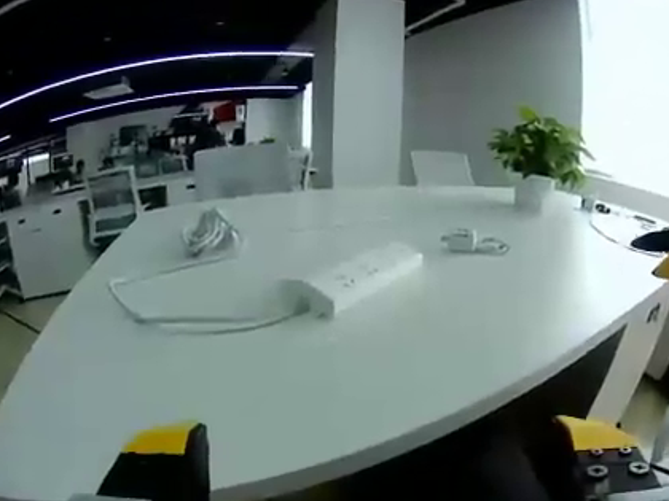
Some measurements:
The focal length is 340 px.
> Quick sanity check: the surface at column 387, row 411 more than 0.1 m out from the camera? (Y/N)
Y.
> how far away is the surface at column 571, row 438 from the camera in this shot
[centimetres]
7.0 cm.
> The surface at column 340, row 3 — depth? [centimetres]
251.0 cm.
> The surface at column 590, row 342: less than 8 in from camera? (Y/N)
N.
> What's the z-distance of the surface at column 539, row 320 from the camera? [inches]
13.0 in.
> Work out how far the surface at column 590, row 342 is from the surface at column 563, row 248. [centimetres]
38.1 cm.
